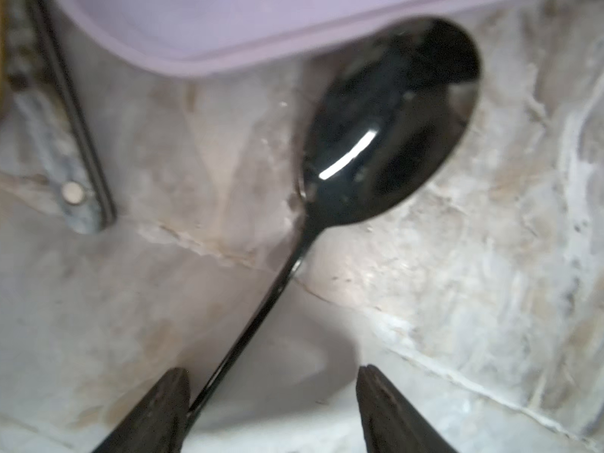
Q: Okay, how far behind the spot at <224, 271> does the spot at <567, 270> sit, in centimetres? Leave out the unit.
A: 2.3
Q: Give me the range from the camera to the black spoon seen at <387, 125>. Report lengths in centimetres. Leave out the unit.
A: 7.1
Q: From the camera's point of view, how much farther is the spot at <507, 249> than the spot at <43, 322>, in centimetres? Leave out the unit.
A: 2.6
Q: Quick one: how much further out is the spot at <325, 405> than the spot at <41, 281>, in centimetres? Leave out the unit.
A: 2.8
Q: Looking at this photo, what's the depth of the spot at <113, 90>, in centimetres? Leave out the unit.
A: 7.0
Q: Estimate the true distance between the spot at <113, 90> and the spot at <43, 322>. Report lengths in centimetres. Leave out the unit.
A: 7.7
